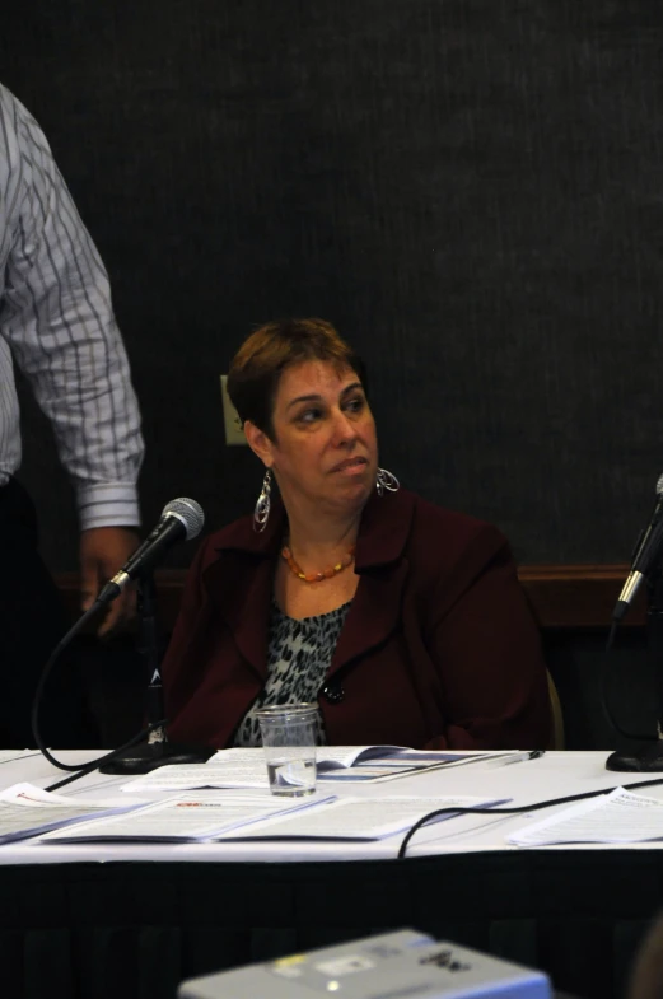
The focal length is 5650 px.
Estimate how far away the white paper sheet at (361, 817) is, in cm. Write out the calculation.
Edge pixels: (223, 836), (499, 802)
Real size across the line of sight ≈ 32.8 cm
Apparent size = √((499 − 223)² + (836 − 802)²) = 278 px
Distance = focal length × real size / apparent size = 5650 × 32.8 / 278 = 666.6 cm
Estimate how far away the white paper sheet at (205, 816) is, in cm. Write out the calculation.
Edge pixels: (42, 841), (331, 798)
Real size across the line of sight ≈ 34.7 cm
Apparent size = √((331 − 42)² + (841 − 798)²) = 292 px
Distance = focal length × real size / apparent size = 5650 × 34.7 / 292 = 671.4 cm
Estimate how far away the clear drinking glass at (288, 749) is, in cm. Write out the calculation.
Edge pixels: (288, 704), (296, 796)
Real size across the line of sight ≈ 11.2 cm
Apparent size = √((296 − 288)² + (796 − 704)²) = 92 px
Distance = focal length × real size / apparent size = 5650 × 11.2 / 92 = 687.8 cm
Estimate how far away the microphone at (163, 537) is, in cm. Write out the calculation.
Edge pixels: (187, 497), (107, 602)
Real size across the line of sight ≈ 16.5 cm
Apparent size = √((187 − 107)² + (602 − 497)²) = 132 px
Distance = focal length × real size / apparent size = 5650 × 16.5 / 132 = 706.2 cm
